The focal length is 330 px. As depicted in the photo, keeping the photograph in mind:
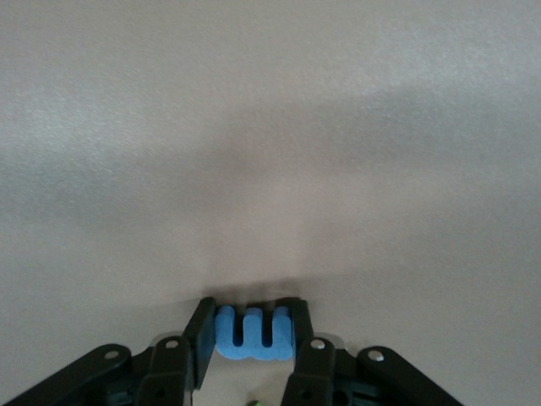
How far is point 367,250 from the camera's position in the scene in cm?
15.0

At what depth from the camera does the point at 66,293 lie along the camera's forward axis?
0.149 m

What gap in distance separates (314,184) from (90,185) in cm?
9.6

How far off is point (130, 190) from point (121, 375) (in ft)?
0.235

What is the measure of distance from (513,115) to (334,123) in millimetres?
77

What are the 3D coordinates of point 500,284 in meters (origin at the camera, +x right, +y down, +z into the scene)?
(0.110, 0.038, 0.156)

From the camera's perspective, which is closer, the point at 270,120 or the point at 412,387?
the point at 412,387

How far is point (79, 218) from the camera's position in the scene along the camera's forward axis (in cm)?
14.2

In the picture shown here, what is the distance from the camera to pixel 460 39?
0.131 meters

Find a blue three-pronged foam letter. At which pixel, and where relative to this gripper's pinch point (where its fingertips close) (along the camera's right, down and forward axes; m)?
[253,337], offset (0.002, -0.005, -0.022)

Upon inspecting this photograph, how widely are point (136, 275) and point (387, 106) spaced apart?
132mm

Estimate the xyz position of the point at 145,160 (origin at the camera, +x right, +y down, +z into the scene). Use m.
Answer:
(-0.053, -0.019, 0.137)

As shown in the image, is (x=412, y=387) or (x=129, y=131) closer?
(x=412, y=387)

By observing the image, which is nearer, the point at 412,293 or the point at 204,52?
the point at 204,52

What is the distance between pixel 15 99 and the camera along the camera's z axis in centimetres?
13.0

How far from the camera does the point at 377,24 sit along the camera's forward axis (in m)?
0.129

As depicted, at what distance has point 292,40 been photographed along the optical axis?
12.9cm

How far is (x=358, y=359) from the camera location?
0.360ft
